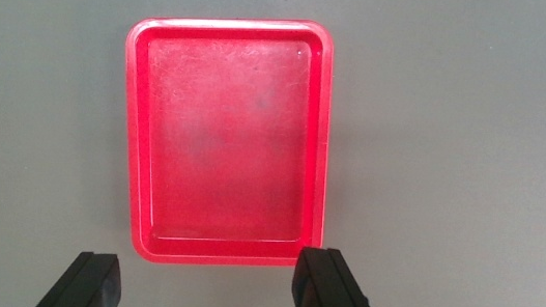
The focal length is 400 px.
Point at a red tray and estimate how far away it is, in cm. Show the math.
Position in the image: (229, 95)
Edge pixels: (226, 263), (229, 20)
Size in pixels = √((229 - 226)² + (263 - 20)²) = 243 px
Physical size ≈ 32.9 cm
Depth = focal length × physical size / size in pixels = 400 × 32.9 / 243 = 54.2 cm
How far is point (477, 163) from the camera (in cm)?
55.7
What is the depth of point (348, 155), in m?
0.559
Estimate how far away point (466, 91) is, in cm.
54.0
